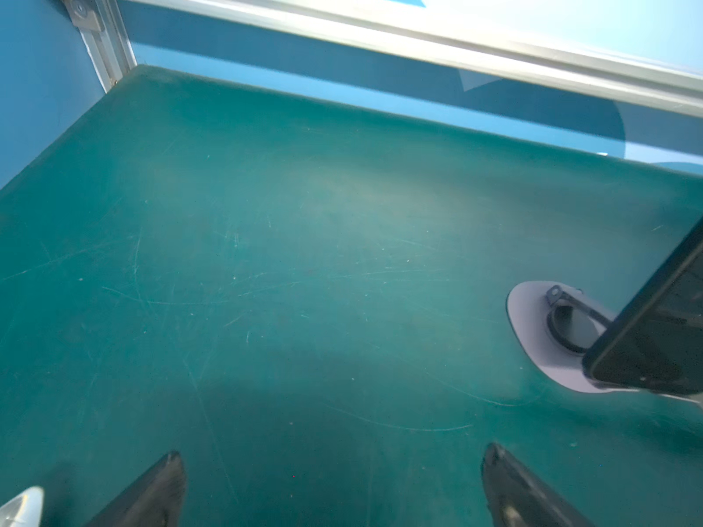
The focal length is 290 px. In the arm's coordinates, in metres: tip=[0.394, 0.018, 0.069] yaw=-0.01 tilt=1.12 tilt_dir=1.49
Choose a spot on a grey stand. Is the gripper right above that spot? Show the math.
Grey stand: at (531, 319)
Where the gripper would land: (311, 486)
Gap right in the image ≈ 0.154 m
Gap up in the image ≈ 0.094 m
Image right, in the arm's axes = (cos(yaw), sin(yaw)) = (cos(-0.01), sin(-0.01)) = (1.000, -0.010)
Image up, in the arm's axes = (-sin(yaw), cos(yaw)) = (0.010, 1.000)
Move = gap right * image right + gap up * image up = 0.154 * (1.000, -0.010) + 0.094 * (0.010, 1.000) = (0.155, 0.092) m
Target = tip + move = (0.394, 0.018) + (0.155, 0.092) = (0.549, 0.110) m
Length of the move = sqrt(0.155^2 + 0.092^2) = 0.180 m
Lined up (within 0.02 m)? 0.180 >= 0.02, so no
